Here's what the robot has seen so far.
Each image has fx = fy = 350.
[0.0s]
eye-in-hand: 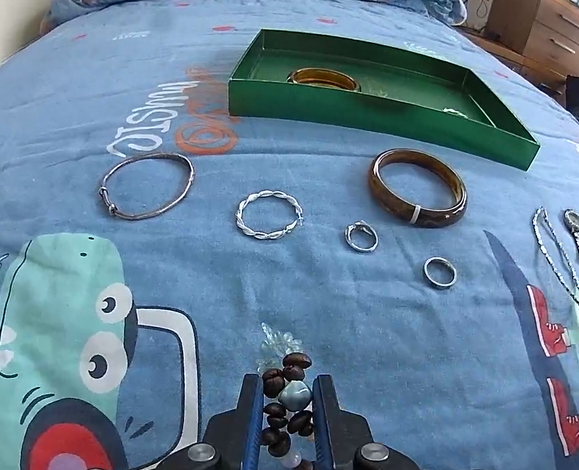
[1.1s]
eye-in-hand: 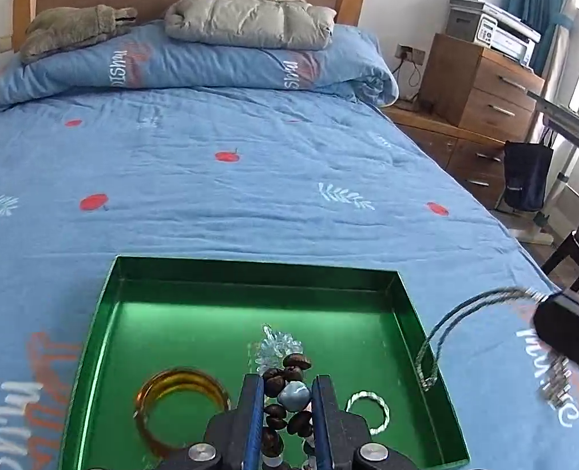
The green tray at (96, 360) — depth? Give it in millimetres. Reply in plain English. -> The scene depth at the green tray at (96, 360) is 250 millimetres.
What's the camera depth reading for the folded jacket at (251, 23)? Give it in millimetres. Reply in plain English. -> The folded jacket at (251, 23) lies at roughly 962 millimetres from the camera.
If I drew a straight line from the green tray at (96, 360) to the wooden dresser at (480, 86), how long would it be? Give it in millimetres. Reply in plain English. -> A string stretched from the green tray at (96, 360) to the wooden dresser at (480, 86) would measure 1714 millimetres.
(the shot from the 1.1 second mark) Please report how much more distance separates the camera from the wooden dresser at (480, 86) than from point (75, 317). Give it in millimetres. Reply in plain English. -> How much farther the wooden dresser at (480, 86) is than point (75, 317) from the camera: 1060 millimetres.
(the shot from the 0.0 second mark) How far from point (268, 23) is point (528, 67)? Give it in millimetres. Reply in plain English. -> As the crow flies, point (528, 67) to point (268, 23) is 1489 millimetres.
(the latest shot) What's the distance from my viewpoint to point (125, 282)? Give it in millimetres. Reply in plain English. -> The camera is separated from point (125, 282) by 333 millimetres.
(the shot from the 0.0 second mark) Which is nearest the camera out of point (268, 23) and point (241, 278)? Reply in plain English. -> Of the two, point (268, 23) and point (241, 278), the one nearest the camera is point (241, 278).
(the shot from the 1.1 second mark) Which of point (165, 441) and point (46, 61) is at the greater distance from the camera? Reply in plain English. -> Comparing point (46, 61) and point (165, 441), the more distant object is point (46, 61).
